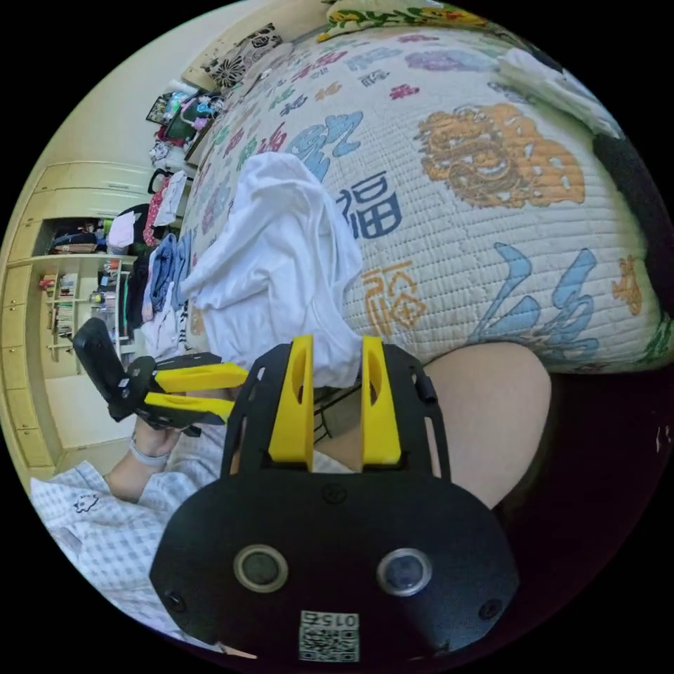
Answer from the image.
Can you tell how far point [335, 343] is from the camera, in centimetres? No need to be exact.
23 centimetres.
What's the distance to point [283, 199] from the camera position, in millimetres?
238 millimetres.
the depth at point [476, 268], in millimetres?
149 millimetres.
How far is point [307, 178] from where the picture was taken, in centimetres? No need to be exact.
23 centimetres.
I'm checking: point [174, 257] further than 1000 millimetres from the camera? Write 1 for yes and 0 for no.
0
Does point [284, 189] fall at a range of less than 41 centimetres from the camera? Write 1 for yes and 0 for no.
1
